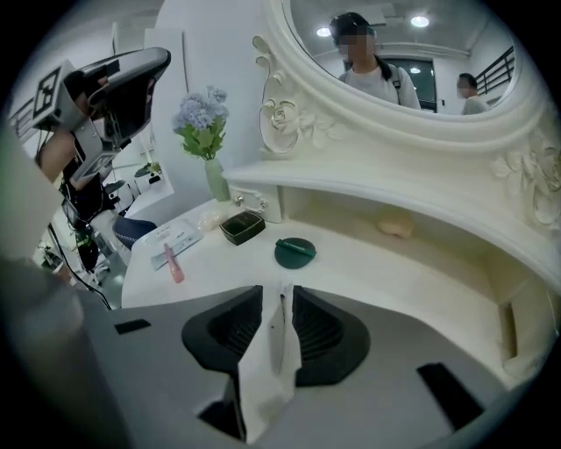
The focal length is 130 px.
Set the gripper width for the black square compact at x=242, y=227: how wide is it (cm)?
7.0
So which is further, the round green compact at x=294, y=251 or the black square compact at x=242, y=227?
black square compact
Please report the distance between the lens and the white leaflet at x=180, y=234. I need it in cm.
24.1
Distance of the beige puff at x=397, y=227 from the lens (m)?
0.164
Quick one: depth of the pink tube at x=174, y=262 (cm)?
17.5
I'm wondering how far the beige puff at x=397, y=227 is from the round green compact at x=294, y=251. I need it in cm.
16.2
